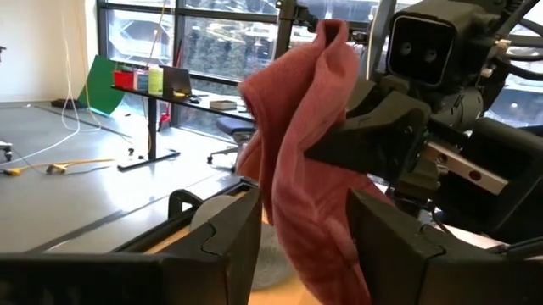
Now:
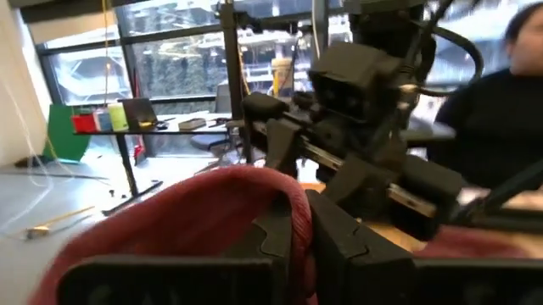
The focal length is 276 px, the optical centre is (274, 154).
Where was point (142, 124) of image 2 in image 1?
[175, 94]
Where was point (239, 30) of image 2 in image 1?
[294, 25]
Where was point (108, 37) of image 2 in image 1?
[165, 4]
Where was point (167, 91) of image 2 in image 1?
[205, 69]
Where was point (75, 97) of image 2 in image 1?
[119, 54]
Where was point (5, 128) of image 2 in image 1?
[51, 67]
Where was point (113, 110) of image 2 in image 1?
[153, 73]
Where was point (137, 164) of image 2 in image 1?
[159, 131]
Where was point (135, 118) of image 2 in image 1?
[171, 86]
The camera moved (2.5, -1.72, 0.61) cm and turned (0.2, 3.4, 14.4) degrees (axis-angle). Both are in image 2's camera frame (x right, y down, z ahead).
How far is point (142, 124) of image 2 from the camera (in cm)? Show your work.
Match in image 1: (175, 94)
Lens distortion: small
With the camera's turn undone = (175, 94) rotated by (-0.2, -3.4, -14.4) degrees = (144, 123)
Shift in x = 144 − 142 = 2 px, too small to triangulate
Depth ≈ 228.6 cm
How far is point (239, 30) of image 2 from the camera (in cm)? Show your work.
Match in image 1: (294, 25)
Lens distortion: small
With the camera's turn undone = (294, 25) rotated by (-0.2, -3.4, -14.4) degrees = (245, 27)
Shift in x = 245 − 239 = 6 px, too small to triangulate
Depth ≈ 95.3 cm
